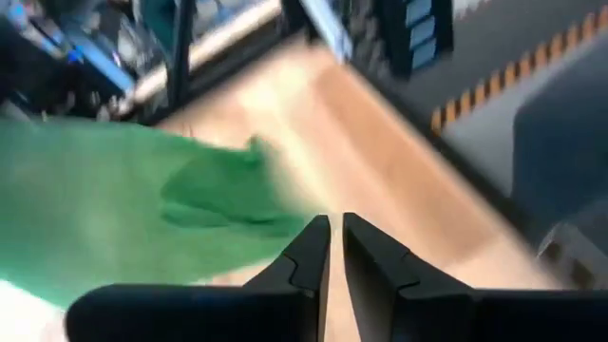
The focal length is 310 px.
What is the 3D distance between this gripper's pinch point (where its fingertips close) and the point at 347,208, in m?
0.169

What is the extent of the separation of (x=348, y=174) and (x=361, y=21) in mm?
313

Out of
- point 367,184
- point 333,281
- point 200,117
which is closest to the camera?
point 333,281

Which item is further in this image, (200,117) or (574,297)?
(200,117)

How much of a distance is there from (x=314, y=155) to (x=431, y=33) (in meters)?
0.368

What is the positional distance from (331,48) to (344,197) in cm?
21.4

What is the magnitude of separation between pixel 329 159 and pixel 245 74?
227 mm

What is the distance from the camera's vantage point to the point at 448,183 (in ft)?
0.827

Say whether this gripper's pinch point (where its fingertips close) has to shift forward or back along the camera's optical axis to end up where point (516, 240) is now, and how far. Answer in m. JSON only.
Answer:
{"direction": "forward", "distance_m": 0.102}

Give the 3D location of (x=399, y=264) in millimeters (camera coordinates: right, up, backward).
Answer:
(20, -20, -67)

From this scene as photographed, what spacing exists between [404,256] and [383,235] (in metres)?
0.014

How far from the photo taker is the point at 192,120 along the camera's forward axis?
1.475ft

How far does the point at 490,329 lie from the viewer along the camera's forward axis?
3.5cm

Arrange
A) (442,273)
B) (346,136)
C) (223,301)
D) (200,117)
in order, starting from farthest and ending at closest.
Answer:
1. (200,117)
2. (346,136)
3. (442,273)
4. (223,301)

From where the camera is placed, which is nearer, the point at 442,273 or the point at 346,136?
the point at 442,273

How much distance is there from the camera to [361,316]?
0.082 meters

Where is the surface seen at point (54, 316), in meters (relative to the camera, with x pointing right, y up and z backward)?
(-0.280, -0.160, -0.339)

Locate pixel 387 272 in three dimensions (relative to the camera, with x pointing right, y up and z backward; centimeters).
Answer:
(1.7, -2.1, -6.4)

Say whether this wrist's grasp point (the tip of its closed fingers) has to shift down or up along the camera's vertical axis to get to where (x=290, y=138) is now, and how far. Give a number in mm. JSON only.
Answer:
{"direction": "up", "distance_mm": 59}

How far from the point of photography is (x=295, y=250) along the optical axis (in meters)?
0.075

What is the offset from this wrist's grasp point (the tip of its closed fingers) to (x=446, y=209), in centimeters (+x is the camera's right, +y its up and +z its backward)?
(10.1, -0.9, -13.3)

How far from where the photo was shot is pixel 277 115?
382mm

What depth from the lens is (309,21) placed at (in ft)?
1.442

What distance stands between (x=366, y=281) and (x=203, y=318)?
5.0 centimetres

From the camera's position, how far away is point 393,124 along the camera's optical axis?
30.6 cm

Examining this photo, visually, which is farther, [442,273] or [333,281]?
[333,281]

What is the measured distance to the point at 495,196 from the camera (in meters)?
0.230
